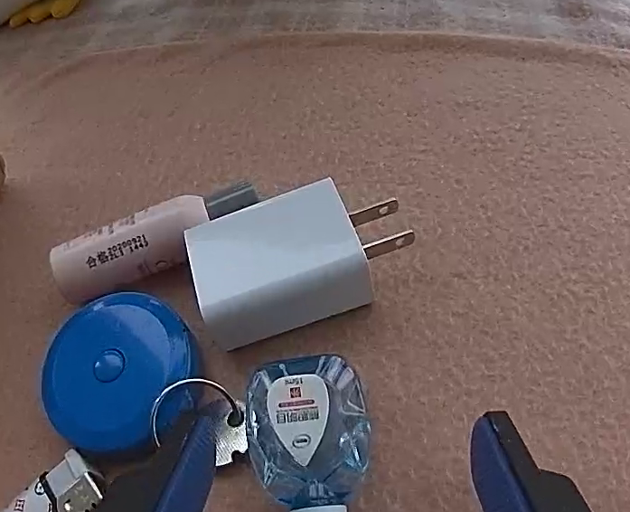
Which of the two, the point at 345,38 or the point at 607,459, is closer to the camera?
the point at 607,459

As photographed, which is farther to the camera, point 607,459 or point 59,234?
point 59,234

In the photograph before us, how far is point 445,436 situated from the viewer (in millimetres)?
137

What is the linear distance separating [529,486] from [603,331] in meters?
0.081

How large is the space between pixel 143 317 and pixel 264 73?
125 millimetres

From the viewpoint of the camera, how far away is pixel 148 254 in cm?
16.8

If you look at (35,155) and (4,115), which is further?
(4,115)

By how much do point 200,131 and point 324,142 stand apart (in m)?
0.052

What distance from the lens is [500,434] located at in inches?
3.79

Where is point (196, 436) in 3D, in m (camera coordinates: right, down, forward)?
(-0.023, 0.035, 0.104)

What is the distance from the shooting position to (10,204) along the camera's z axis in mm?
214

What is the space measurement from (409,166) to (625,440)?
11.3cm

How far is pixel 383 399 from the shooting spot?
5.74 inches

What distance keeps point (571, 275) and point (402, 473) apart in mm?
78

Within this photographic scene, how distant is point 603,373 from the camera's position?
5.45 inches

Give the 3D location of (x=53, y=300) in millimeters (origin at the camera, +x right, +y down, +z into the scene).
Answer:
(-92, 15, 182)

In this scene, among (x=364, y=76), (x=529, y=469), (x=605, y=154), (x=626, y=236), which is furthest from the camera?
(x=364, y=76)

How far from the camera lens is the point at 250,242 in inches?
6.06

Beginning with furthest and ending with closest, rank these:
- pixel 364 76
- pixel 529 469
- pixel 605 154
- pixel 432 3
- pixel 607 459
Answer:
pixel 432 3 → pixel 364 76 → pixel 605 154 → pixel 607 459 → pixel 529 469

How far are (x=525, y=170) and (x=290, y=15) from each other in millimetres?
147

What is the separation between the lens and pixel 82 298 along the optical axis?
170 millimetres

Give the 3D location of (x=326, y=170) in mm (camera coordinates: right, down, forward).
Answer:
(4, -30, 195)

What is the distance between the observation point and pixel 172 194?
200mm
